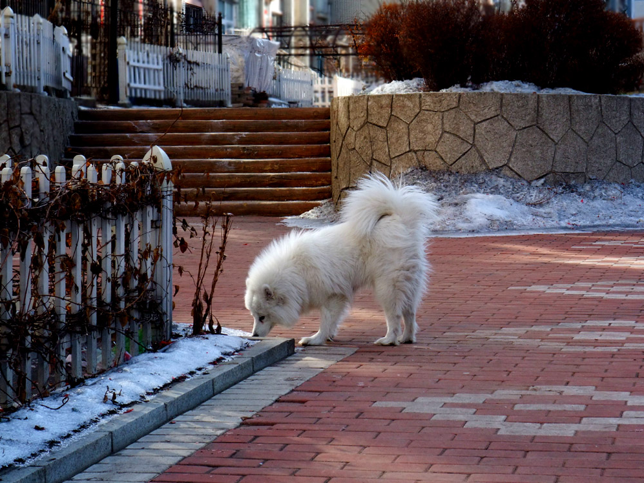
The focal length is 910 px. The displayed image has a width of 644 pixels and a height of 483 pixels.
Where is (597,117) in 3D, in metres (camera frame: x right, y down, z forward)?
(4.56, -2.04, 15.11)

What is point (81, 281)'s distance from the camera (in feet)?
16.6

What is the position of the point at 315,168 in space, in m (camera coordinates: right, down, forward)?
(-0.12, -1.41, 17.58)

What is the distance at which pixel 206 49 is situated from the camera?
29.5m

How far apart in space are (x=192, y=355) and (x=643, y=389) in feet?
8.96

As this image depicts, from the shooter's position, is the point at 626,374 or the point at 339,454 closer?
the point at 339,454

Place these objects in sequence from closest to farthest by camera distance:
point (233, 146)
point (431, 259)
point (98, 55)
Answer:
point (431, 259) → point (233, 146) → point (98, 55)

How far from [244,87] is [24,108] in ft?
39.8

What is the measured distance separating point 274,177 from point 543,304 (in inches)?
377

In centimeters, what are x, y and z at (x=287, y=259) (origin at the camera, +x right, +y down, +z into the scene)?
(-26, 13, 682)

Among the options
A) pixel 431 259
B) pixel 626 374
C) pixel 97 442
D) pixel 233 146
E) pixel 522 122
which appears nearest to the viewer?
pixel 97 442

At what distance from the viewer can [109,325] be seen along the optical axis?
533 cm

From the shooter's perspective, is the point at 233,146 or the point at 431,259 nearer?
the point at 431,259

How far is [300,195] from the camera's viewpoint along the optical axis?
17.0 metres

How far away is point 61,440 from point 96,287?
1286 millimetres

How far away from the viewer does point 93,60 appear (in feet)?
79.9

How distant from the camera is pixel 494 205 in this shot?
14569 millimetres

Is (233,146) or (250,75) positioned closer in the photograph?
(233,146)

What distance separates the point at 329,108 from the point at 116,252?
13211 millimetres

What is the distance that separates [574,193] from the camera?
49.2 feet

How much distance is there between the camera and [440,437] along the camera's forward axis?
445 centimetres

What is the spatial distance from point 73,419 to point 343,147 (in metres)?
12.2

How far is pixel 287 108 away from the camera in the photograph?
63.6ft
